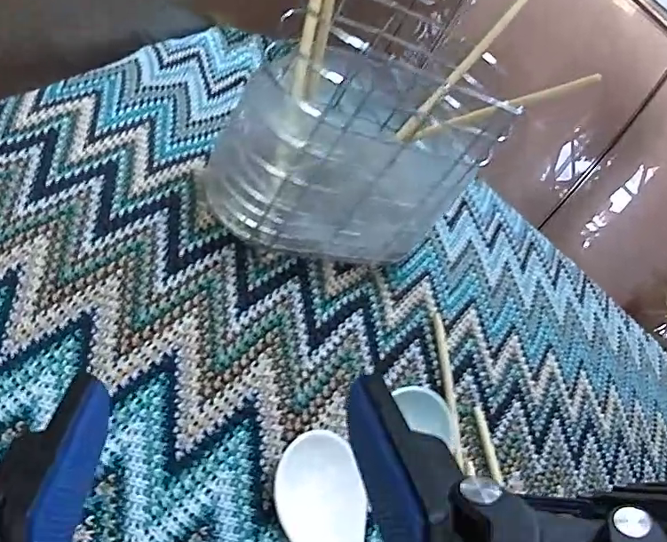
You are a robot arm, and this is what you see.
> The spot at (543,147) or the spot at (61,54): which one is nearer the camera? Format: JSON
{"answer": "spot at (61,54)"}
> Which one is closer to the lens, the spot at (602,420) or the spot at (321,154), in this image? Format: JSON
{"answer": "spot at (321,154)"}
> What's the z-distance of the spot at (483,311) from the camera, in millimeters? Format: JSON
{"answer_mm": 373}
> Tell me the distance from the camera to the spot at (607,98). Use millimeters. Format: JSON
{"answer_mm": 1011}
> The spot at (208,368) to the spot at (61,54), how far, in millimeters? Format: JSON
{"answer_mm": 253}
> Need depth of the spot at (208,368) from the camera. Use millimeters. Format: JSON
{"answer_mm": 234}
